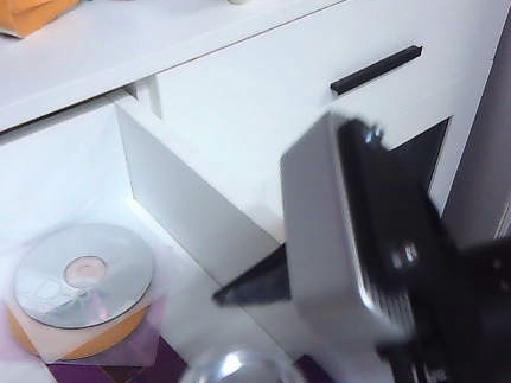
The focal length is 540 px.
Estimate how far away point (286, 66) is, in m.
0.56
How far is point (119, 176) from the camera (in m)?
0.50
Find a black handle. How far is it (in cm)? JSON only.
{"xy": [406, 56], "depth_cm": 67.3}
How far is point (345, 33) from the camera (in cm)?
59.1
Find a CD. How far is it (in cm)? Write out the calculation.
Pixel: (87, 273)
Opposite edges: (16, 276), (152, 276)
Span in pixels = 152 - 16 = 136 px
Real span ~ 11.8 cm
Distance from the camera = focal length * real span / span in pixels = 540 * 11.8 / 136 = 46.9 cm
